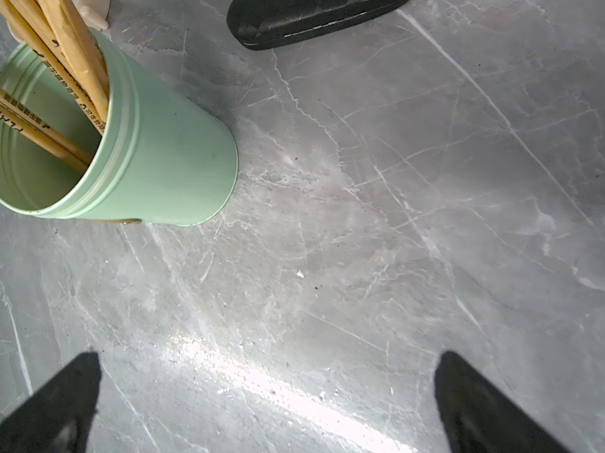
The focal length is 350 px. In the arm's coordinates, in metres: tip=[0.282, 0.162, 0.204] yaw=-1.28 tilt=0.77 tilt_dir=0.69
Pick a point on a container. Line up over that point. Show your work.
Container: pixel (160, 175)
Going straight down, the gripper lands at: (343, 302)
Gap right in the image: about -0.099 m
Gap up in the image: about 0.078 m
Image right, in the arm's axes = (cos(yaw), sin(yaw)) = (cos(-1.28), sin(-1.28)) = (0.287, -0.958)
Image up, in the arm's axes = (-sin(yaw), cos(yaw)) = (0.958, 0.287)
Move = gap right * image right + gap up * image up = -0.099 * (0.287, -0.958) + 0.078 * (0.958, 0.287) = (0.046, 0.117) m
Goal = tip + move = (0.282, 0.162) + (0.046, 0.117) = (0.328, 0.279) m
Length of the move = sqrt(0.046^2 + 0.117^2) = 0.126 m
Already lined up (within 0.02 m)? 0.126 >= 0.02, so no
